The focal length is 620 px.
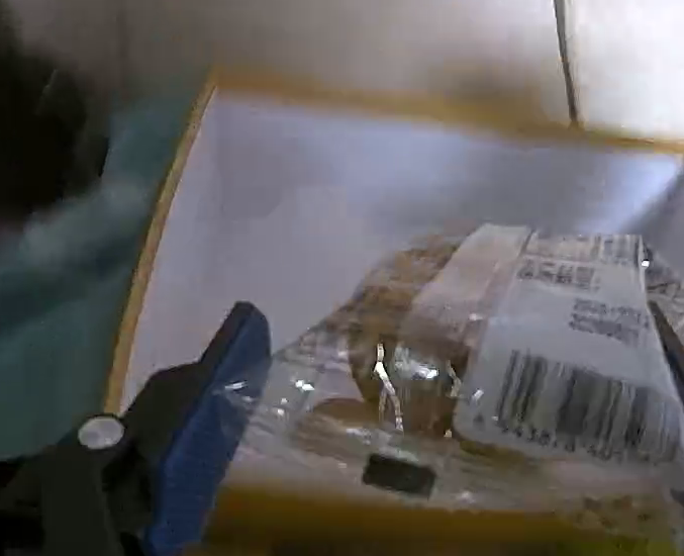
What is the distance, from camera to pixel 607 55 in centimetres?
39.1

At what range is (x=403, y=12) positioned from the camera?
1.217 feet

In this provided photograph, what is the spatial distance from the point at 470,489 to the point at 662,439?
0.093 ft

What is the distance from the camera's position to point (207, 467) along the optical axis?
0.300 feet

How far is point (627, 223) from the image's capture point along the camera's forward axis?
16.09 inches

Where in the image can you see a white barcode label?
(546,316)

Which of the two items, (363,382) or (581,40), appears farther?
(581,40)

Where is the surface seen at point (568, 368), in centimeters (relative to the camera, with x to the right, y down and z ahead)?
(3.4, 1.5, 9.2)

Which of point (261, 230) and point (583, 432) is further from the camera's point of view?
point (261, 230)

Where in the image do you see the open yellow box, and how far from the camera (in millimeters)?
(404,165), 377 millimeters

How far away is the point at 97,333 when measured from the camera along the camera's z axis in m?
0.340

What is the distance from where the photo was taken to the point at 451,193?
0.394 meters

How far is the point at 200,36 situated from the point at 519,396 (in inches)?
14.49

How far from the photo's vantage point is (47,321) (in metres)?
0.337

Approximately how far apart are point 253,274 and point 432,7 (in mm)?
205

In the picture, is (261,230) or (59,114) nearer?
(59,114)

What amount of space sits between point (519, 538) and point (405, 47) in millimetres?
309

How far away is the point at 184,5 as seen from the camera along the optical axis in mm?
368

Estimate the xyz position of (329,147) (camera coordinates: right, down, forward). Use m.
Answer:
(-0.008, -0.079, 0.371)
